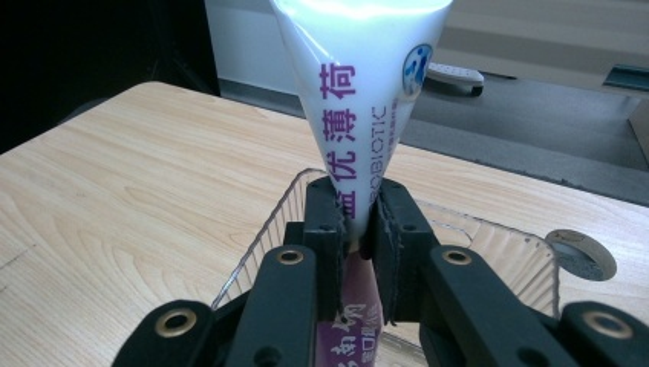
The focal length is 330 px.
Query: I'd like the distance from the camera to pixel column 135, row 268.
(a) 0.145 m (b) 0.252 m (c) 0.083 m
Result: b
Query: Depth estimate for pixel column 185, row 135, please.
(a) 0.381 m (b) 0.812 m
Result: a
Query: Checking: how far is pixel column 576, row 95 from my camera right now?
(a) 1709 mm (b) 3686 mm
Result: a
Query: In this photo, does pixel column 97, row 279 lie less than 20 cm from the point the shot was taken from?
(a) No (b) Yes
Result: a
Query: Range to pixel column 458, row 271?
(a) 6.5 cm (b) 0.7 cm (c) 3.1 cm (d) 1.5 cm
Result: a
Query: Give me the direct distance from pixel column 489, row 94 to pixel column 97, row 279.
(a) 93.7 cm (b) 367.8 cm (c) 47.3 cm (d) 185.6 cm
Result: d
